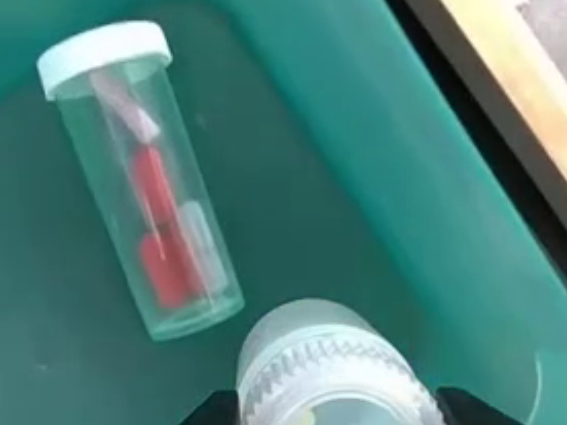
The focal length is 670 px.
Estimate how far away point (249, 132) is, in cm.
15.2
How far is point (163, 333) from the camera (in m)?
0.15
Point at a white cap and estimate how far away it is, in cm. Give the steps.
Position in the image: (130, 40)
Endpoints: (39, 74), (162, 36)
Size in the image = √((162 - 39)² + (74 - 36)²) = 129 px
Real size ≈ 2.6 cm
Depth = focal length × real size / size in the image = 670 × 2.6 / 129 = 13.5 cm
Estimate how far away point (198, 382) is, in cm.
15.9
